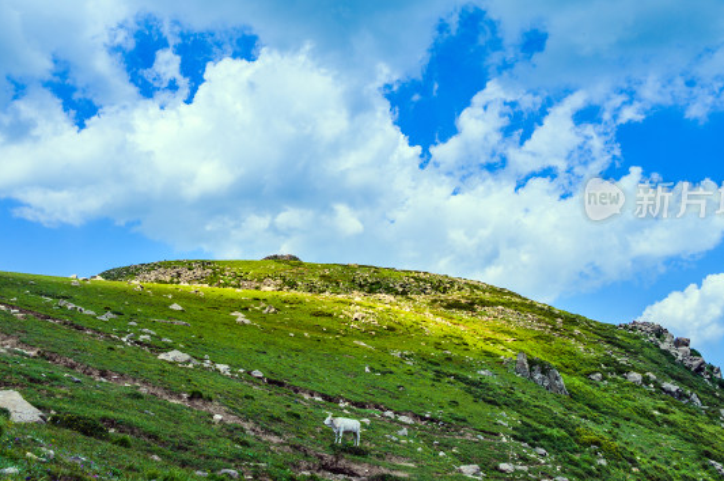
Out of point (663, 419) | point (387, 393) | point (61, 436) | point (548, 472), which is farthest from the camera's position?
point (663, 419)

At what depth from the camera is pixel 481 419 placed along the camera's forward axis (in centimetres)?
4791

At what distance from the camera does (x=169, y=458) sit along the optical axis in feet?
64.0

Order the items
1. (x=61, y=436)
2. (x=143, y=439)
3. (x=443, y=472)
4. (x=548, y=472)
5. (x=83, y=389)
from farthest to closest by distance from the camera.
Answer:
1. (x=548, y=472)
2. (x=443, y=472)
3. (x=83, y=389)
4. (x=143, y=439)
5. (x=61, y=436)

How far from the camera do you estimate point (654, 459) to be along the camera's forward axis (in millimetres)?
50773

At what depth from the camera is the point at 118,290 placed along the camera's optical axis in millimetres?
74793

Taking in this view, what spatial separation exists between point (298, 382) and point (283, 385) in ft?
7.73

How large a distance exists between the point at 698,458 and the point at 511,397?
2114 centimetres

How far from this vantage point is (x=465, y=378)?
62829 millimetres

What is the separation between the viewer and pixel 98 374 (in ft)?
101

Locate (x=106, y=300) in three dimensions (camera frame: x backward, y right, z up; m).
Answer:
(-62.82, -36.47, -8.47)

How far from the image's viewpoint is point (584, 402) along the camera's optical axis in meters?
67.3

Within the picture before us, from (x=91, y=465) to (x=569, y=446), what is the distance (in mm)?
44243

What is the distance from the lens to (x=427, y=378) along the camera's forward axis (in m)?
59.9

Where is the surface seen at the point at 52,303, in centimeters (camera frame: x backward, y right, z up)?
(-5248, -3709, -745)

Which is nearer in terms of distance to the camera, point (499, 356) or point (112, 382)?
point (112, 382)

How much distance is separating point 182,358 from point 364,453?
20.6m

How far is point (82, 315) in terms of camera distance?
1972 inches

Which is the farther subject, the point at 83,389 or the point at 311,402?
the point at 311,402

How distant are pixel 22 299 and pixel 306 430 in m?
40.7

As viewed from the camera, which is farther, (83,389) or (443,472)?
(443,472)

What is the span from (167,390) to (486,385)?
43.4m

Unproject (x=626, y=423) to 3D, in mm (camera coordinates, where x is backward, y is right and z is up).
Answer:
(-63178, 34520, -23730)
